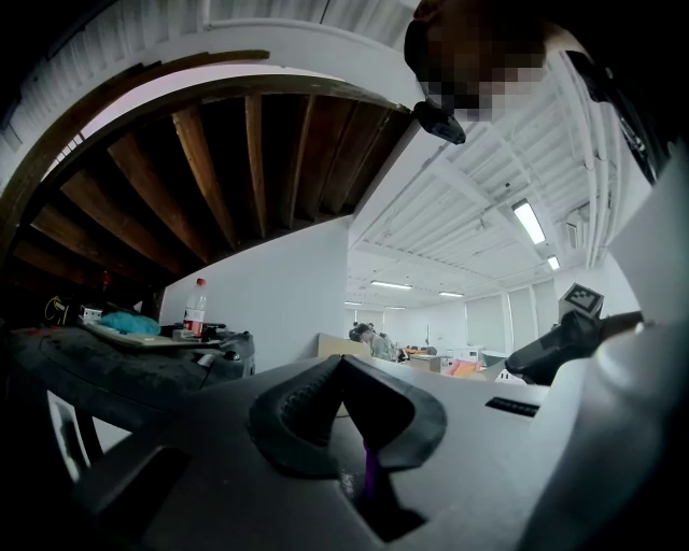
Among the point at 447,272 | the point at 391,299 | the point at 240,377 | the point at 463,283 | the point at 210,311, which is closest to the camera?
the point at 240,377

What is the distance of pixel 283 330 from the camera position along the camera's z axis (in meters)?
1.350

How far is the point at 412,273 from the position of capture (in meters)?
3.766

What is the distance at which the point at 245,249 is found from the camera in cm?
133.9

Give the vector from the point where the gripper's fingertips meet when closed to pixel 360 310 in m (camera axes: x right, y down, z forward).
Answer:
(0.700, 1.196, 5.647)

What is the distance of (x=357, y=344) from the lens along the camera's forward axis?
5.064 ft

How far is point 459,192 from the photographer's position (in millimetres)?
1448

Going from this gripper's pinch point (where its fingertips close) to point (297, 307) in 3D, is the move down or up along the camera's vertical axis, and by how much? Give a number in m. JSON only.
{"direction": "down", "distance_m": 0.234}

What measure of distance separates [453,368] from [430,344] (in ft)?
9.373

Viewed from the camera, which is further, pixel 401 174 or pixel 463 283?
pixel 463 283

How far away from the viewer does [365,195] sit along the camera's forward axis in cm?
155.3

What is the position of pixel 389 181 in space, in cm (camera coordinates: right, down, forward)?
(40.8, -79.5, 122.1)

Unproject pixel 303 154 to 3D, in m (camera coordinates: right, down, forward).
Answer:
(-0.243, -0.794, 0.902)

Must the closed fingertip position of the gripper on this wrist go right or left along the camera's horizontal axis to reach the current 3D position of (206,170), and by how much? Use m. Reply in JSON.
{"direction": "left", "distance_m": 0.665}

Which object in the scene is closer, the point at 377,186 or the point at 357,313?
the point at 377,186

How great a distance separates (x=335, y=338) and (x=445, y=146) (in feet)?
5.905

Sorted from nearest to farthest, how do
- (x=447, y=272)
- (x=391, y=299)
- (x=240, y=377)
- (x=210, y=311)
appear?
(x=240, y=377)
(x=210, y=311)
(x=447, y=272)
(x=391, y=299)

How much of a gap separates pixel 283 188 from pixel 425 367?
473.3 cm

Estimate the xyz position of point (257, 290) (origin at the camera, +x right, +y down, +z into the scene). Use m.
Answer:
(-0.724, 0.124, 1.336)

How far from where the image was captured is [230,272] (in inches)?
49.93

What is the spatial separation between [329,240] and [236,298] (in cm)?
108.5

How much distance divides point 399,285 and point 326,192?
3.217 meters

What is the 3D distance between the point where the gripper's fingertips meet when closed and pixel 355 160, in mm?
1350

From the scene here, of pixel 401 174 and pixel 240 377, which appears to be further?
pixel 401 174

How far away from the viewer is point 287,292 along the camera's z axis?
1.438m

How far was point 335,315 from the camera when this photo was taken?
158.0 cm

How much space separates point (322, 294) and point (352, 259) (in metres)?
1.873
